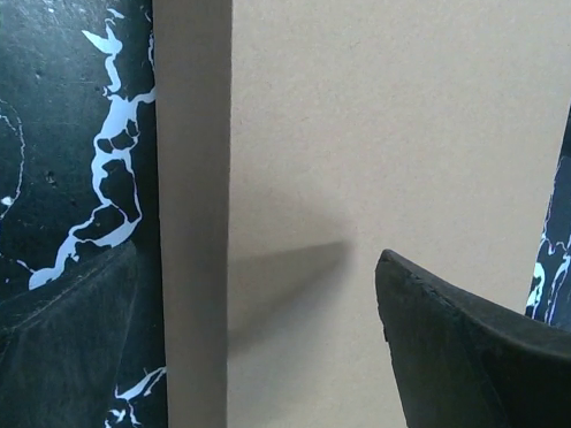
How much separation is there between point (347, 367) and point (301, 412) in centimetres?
2.4

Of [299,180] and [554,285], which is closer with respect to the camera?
[299,180]

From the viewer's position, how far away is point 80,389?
0.332ft

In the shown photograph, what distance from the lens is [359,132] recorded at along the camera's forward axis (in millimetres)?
147

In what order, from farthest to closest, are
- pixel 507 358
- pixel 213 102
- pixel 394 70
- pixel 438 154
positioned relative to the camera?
pixel 438 154 → pixel 394 70 → pixel 213 102 → pixel 507 358

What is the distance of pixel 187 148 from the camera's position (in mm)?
147

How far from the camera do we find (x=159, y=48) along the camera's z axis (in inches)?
6.15

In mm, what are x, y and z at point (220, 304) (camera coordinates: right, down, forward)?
(-20, 28, 140)

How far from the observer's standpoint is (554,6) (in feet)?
0.615

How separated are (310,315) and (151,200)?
77 millimetres

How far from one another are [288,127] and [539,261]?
1.101 feet

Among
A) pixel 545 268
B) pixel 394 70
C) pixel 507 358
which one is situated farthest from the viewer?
pixel 545 268

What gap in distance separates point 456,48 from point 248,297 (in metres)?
0.113

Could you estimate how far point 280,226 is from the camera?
139mm

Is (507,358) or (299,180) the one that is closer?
(507,358)

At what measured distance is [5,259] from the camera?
0.505 ft

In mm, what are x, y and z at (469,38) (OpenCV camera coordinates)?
(66, -63, 164)

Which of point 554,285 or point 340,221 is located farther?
point 554,285

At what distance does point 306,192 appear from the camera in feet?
0.465

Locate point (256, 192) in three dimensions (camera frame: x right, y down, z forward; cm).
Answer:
(-0.9, -0.6, 13.1)

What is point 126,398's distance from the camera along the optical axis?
0.198 meters

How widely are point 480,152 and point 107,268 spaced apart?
0.491ft

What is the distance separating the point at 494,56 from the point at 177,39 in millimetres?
119
